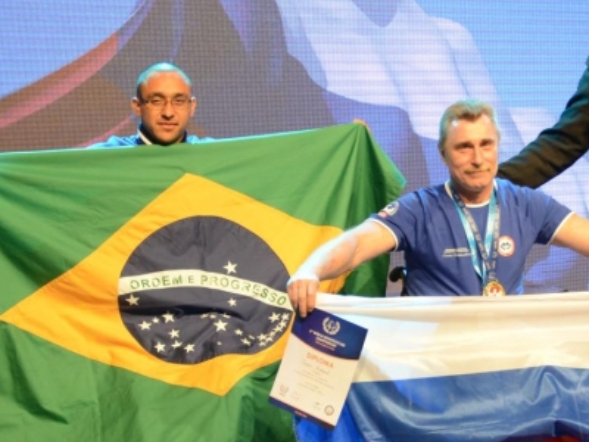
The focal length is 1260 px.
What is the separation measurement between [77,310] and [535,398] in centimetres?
127

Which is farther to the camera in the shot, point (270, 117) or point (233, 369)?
point (270, 117)

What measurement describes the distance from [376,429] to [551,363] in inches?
19.3

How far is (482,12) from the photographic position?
5.27 m

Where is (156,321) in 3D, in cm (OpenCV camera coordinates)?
(-38, 28, 352)

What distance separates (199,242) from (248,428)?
54 cm

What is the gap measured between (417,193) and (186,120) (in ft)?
2.55

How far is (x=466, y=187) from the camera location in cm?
335

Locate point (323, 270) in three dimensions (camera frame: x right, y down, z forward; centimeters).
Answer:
(7, 13, 322)

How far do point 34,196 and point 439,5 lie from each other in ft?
7.49

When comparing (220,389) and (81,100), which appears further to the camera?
(81,100)

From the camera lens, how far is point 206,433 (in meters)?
3.43

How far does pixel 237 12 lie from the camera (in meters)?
5.10

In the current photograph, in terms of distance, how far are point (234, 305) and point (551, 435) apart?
3.15ft

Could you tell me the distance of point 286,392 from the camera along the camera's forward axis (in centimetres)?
302

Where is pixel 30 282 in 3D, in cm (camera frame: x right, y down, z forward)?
(-72, 17, 352)

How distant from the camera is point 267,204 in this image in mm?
3677

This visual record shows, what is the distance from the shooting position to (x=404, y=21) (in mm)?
5208

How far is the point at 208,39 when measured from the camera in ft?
16.7

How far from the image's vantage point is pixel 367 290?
375 cm

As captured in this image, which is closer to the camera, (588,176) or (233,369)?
(233,369)

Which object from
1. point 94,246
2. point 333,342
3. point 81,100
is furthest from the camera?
point 81,100

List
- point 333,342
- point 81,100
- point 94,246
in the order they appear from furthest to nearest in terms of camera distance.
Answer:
point 81,100
point 94,246
point 333,342
